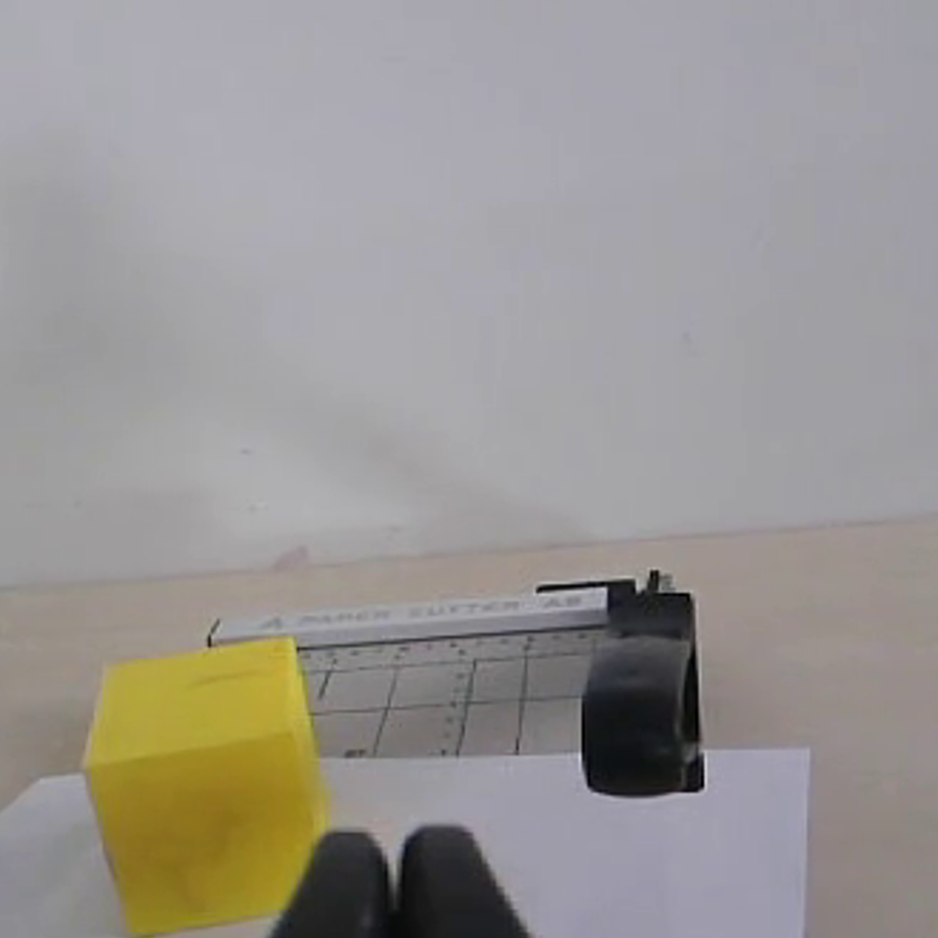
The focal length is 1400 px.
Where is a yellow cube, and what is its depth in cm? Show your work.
Pixel: (206, 771)
Edge pixels: (182, 657), (229, 918)
Size in pixels = √((229 − 182)² + (918 − 657)²) = 265 px
Actual size ≈ 8.0 cm
Depth = focal length × actual size ÷ size in pixels = 1400 × 8.0 ÷ 265 = 42.3 cm
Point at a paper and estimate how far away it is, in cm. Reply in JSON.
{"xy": [654, 890], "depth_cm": 39.1}
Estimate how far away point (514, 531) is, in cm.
70.0
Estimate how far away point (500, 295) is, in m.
0.647
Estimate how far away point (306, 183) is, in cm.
64.1
